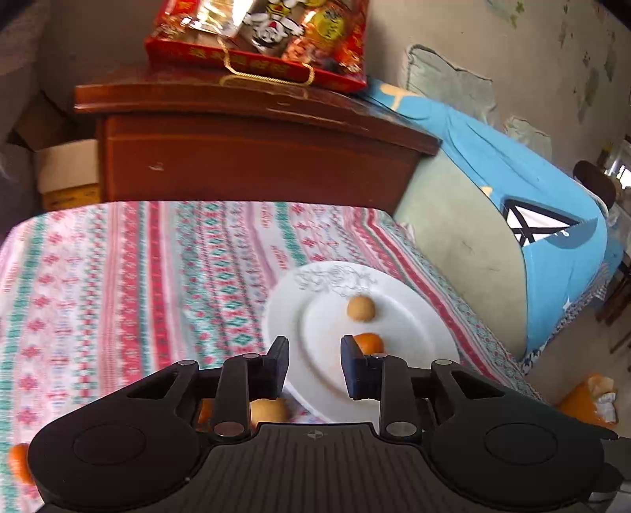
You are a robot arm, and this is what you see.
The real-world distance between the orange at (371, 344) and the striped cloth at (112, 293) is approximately 9.8 inches.
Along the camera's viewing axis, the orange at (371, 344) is 10.0 inches out.
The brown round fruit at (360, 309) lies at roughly 11.6 inches from the camera.
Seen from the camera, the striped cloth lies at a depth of 9.2 inches.
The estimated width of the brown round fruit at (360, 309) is 1.2 inches.
